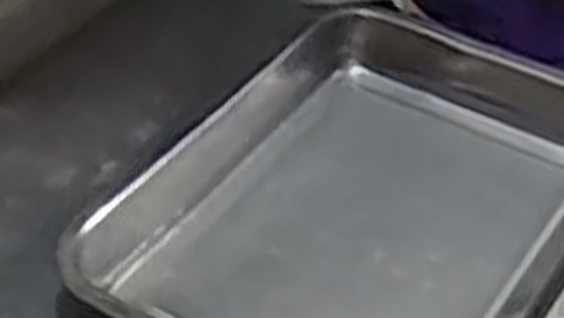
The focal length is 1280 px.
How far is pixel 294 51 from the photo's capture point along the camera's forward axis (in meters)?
0.891

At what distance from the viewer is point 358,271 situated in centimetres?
75.4

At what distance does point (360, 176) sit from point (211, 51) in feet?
0.603

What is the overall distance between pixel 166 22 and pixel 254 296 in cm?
30.5

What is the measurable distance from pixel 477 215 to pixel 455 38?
0.147 meters

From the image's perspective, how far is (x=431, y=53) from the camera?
2.940 feet

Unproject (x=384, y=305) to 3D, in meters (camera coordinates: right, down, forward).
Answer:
(0.059, 0.084, 0.736)

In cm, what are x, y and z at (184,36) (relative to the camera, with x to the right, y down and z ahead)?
(-7.3, -9.1, 95.4)

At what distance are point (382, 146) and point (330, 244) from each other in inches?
4.34

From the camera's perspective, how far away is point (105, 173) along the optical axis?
812mm

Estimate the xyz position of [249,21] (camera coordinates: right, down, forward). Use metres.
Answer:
(-0.026, -0.106, 0.987)

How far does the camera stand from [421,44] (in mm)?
898

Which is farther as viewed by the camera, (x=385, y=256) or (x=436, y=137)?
(x=436, y=137)

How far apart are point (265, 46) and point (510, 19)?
0.593ft

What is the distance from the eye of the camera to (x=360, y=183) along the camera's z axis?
0.818 meters

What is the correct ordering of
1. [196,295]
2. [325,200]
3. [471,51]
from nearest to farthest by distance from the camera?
[196,295] < [325,200] < [471,51]

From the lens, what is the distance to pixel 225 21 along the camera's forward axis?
98.3 centimetres

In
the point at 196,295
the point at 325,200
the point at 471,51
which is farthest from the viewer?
the point at 471,51

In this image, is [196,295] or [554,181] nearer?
[196,295]

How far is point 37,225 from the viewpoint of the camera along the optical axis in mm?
768

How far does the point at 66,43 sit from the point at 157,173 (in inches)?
7.63

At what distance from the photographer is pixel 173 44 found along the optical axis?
0.942 meters
